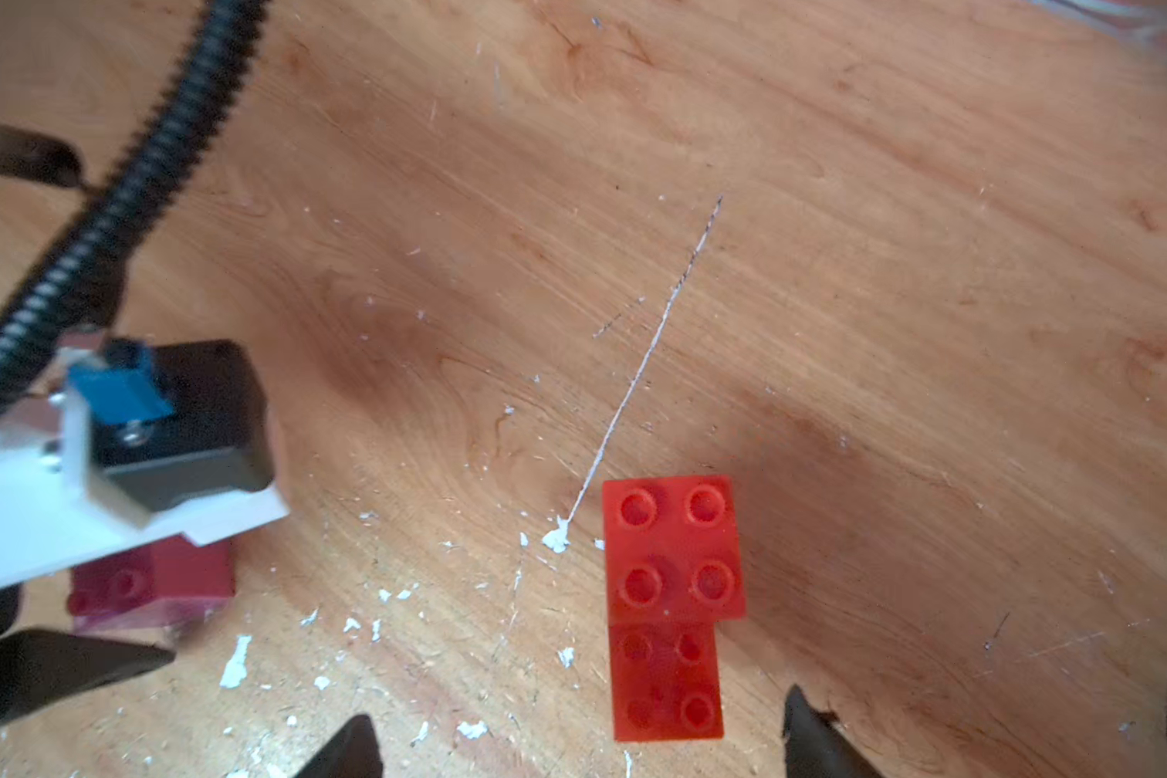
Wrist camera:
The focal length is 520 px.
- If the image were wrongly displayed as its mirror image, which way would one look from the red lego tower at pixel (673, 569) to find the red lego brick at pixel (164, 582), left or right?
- right
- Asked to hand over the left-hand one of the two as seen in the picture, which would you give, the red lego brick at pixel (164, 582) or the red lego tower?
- the red lego brick
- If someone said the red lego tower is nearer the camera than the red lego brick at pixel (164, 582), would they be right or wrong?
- right
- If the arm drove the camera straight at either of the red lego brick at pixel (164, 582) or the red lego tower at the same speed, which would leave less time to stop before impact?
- the red lego tower
